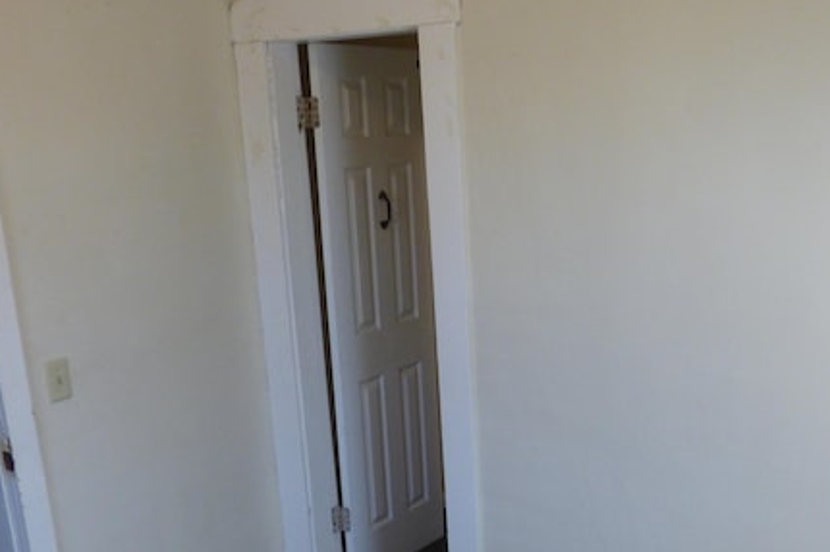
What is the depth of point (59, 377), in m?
2.887
